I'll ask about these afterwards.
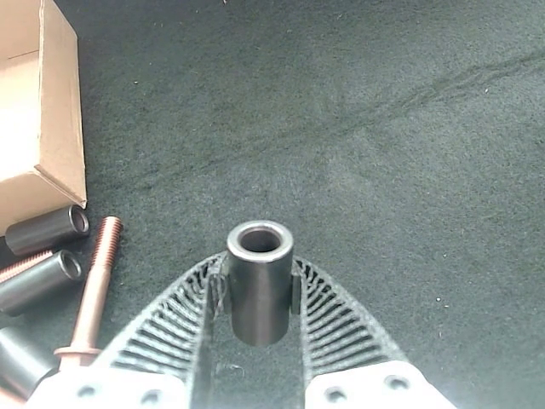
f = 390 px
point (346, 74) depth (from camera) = 0.24 m
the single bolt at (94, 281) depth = 0.19 m
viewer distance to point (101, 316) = 0.19 m
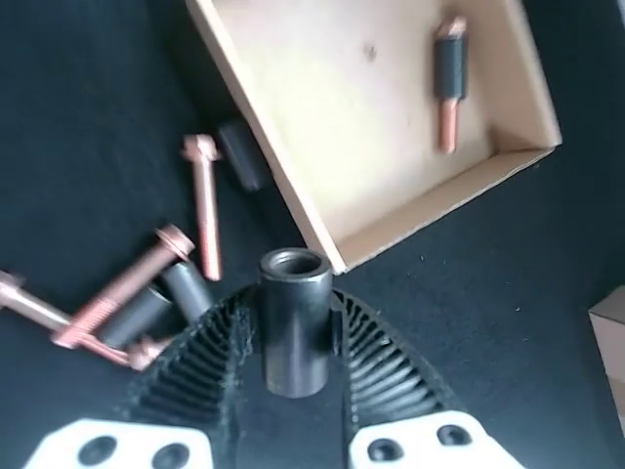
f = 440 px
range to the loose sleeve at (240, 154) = 0.23 m
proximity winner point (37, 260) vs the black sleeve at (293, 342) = the black sleeve at (293, 342)
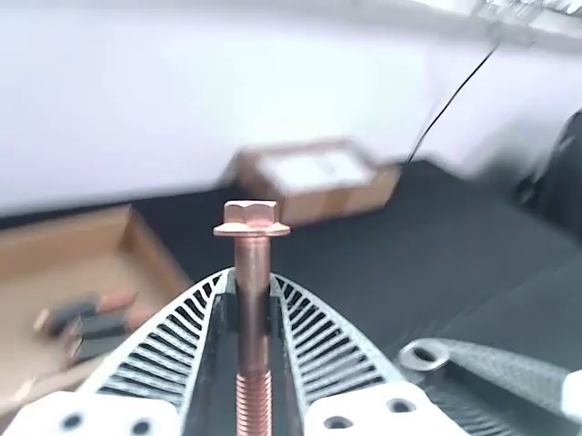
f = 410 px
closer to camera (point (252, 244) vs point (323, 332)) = point (323, 332)
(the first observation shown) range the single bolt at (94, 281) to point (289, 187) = 0.11 m
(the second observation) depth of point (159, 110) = 0.23 m
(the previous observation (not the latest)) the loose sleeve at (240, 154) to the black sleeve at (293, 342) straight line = 0.14 m
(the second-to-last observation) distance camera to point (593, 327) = 0.36 m
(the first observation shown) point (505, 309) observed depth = 0.16 m
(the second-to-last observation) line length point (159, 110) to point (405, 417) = 0.20 m
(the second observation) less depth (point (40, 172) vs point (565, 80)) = point (40, 172)
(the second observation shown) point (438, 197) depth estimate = 0.27 m
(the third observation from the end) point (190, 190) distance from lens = 0.22 m
